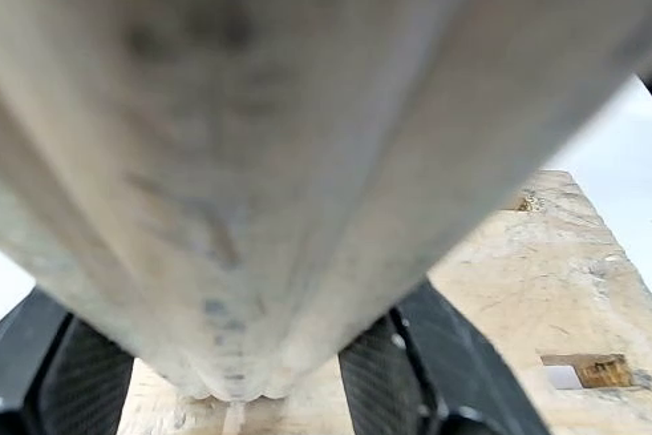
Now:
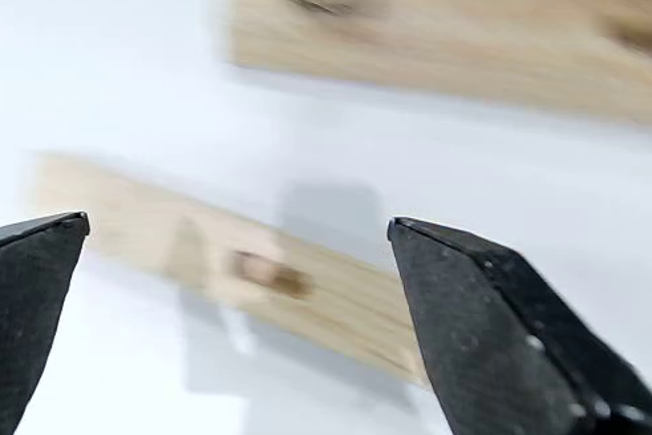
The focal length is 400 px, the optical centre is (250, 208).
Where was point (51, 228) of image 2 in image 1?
on the gripper
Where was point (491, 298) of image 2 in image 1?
on the gripper
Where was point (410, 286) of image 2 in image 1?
on the gripper
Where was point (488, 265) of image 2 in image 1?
on the gripper
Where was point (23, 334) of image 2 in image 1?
on the gripper
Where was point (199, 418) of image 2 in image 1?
out of view
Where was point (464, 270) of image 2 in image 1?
on the gripper
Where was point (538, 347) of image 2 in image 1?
on the gripper
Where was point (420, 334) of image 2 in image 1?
on the gripper
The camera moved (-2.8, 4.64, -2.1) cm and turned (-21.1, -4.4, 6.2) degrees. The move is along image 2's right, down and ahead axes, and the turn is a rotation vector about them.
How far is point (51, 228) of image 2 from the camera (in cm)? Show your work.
Match in image 1: it moves with the camera, so can't triangulate
Depth by eye ≈ 8.7 cm
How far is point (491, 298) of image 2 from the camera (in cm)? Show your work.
Match in image 1: it moves with the camera, so can't triangulate
Depth by eye ≈ 6.1 cm
